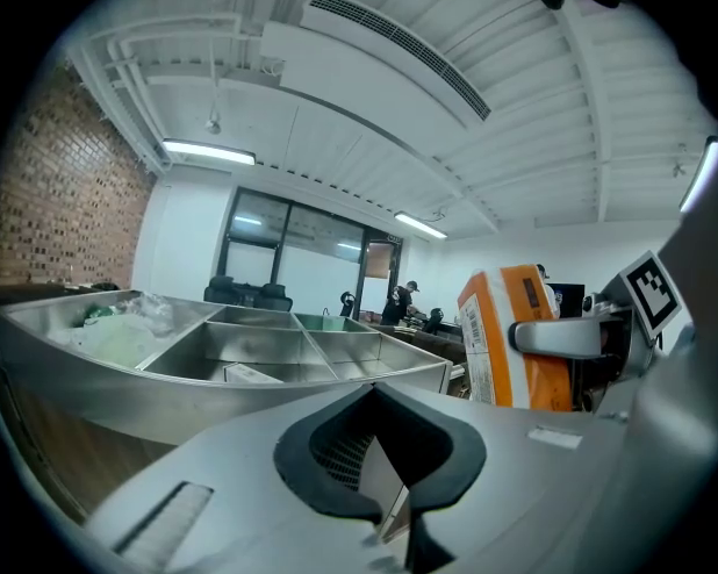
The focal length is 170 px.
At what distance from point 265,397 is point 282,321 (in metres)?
0.414

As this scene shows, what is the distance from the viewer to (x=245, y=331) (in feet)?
0.959

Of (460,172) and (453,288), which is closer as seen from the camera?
(460,172)

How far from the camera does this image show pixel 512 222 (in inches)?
93.63

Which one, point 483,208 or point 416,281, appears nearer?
point 483,208

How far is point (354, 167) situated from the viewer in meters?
2.044

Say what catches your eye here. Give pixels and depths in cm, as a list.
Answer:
- box [488,336]: 13.7 cm

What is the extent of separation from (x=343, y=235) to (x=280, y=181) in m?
1.378

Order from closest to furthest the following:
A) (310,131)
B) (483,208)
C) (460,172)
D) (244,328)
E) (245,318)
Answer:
(244,328), (245,318), (310,131), (460,172), (483,208)

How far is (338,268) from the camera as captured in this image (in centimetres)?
311.1

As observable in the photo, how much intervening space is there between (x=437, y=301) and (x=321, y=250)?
2.559m

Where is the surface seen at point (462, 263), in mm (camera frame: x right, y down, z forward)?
(2070, -480, 3157)

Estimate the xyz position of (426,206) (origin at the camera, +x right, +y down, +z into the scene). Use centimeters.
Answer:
(112.0, -134.6, 263.6)

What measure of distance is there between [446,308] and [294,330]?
11.630ft

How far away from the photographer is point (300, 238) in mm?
2780

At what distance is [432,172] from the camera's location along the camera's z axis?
1.682 meters

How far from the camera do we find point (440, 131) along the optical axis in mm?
1083

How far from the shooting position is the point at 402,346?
0.375 m
